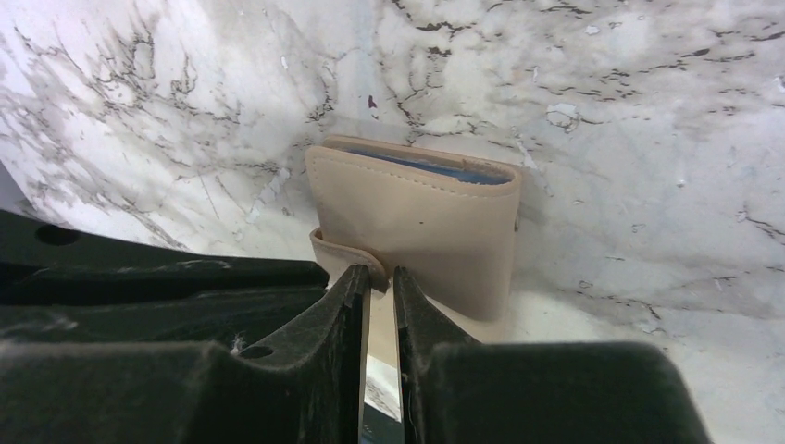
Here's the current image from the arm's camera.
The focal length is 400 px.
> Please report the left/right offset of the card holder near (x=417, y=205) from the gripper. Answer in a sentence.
The lateral shift required before the jaws line up with the card holder near (x=417, y=205) is 1.3 centimeters right.
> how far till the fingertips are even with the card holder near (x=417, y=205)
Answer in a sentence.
In the gripper's forward direction, the gap from the tips to the card holder near (x=417, y=205) measures 0.5 centimeters.
